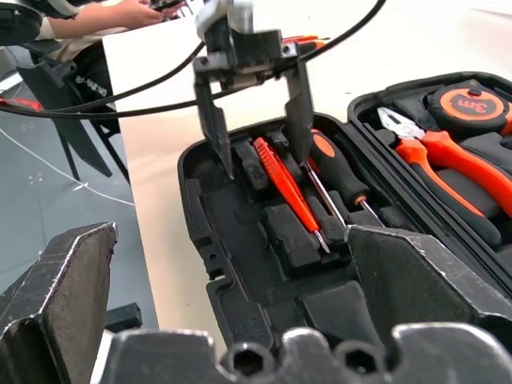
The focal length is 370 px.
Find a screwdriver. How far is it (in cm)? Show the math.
Location: (328, 157)
Edge pixels: (334, 188), (352, 171)
Size in the image = sqrt((352 - 334)^2 + (188 - 171)^2) = 25 px
Actual size: about 1.8 cm
Depth = focal length * actual size / size in the image = 370 * 1.8 / 25 = 26.6 cm
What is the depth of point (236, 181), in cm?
30.7
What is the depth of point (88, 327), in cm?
7.5
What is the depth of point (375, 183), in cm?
26.1
